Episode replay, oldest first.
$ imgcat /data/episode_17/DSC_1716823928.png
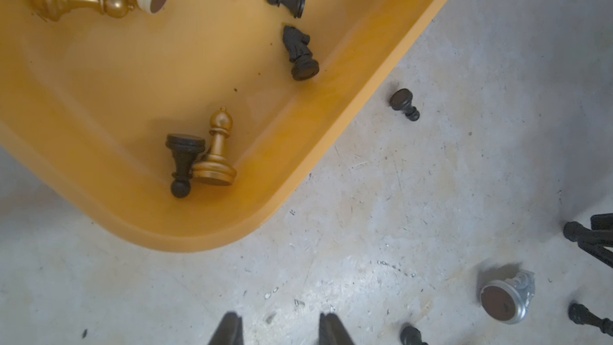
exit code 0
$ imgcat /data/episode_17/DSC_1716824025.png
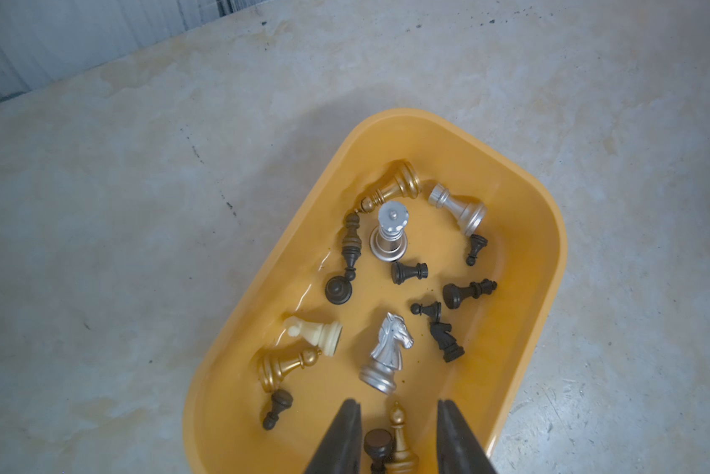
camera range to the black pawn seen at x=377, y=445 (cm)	19.5
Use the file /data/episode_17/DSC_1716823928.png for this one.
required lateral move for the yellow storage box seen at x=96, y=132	left
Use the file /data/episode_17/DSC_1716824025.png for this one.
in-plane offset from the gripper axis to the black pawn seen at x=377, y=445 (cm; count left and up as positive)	+0.7, -11.6
